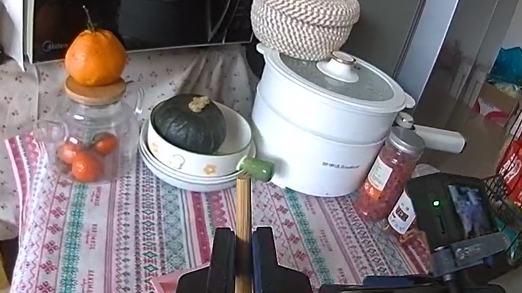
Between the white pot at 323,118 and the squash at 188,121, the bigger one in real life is the white pot.
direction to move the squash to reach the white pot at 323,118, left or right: right
